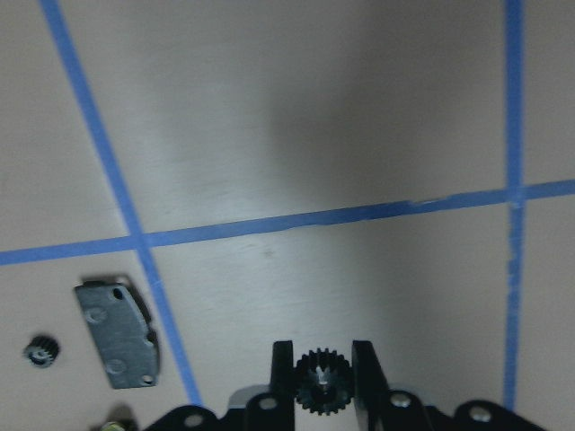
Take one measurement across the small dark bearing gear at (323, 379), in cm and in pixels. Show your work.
True size ≈ 2.1 cm
Opposite edges: (323, 350), (325, 413)
Size in pixels = sqrt((325 - 323)^2 + (413 - 350)^2) = 63 px
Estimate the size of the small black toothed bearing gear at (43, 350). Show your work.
True size ≈ 2.3 cm
Opposite edges: (32, 364), (52, 339)
Size in pixels = sqrt((52 - 32)^2 + (364 - 339)^2) = 32 px
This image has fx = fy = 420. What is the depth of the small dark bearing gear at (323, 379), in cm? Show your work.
Distance = focal length * true size / size in pixels = 420 * 2.1 / 63 = 14.0 cm
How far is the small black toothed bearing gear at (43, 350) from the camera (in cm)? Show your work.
Distance = focal length * true size / size in pixels = 420 * 2.3 / 32 = 30.2 cm
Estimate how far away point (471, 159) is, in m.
0.250
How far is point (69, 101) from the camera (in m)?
0.239
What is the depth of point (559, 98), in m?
0.235
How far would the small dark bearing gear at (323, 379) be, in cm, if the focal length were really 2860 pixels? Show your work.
Distance = focal length * true size / size in pixels = 2860 * 2.1 / 63 = 95.3 cm
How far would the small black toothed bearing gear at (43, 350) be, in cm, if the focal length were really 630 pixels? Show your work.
Distance = focal length * true size / size in pixels = 630 * 2.3 / 32 = 45.3 cm
